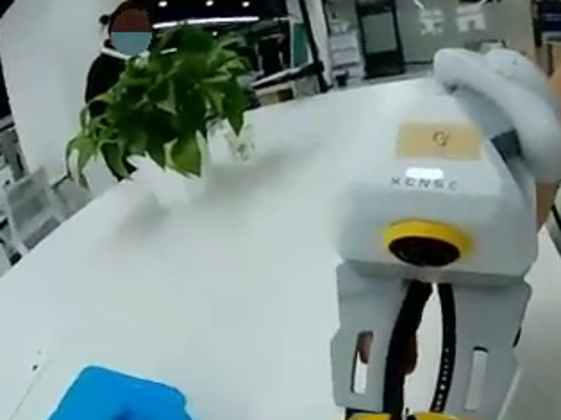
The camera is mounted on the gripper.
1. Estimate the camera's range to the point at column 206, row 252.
50.8 centimetres.
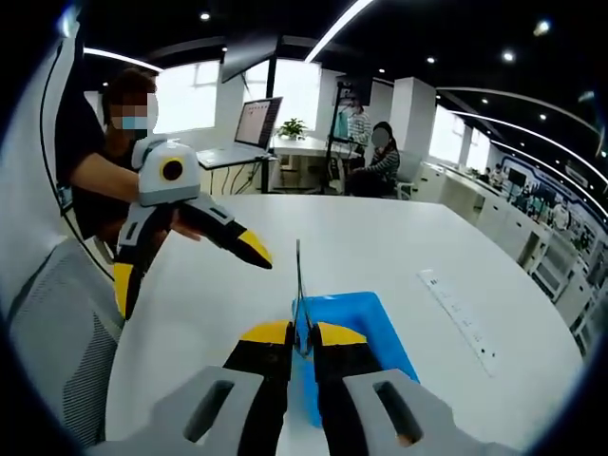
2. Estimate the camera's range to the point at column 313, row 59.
311.0 centimetres.
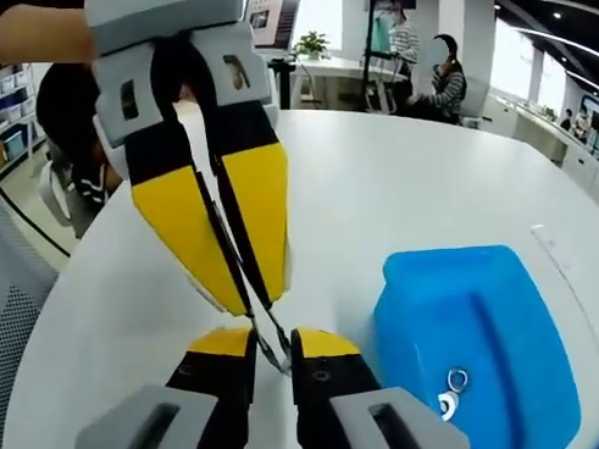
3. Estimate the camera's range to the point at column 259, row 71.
9.2 centimetres.
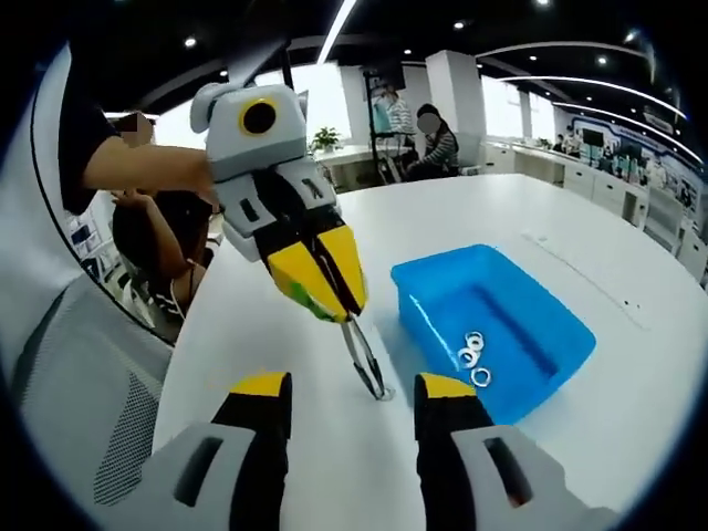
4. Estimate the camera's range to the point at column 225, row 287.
32.4 centimetres.
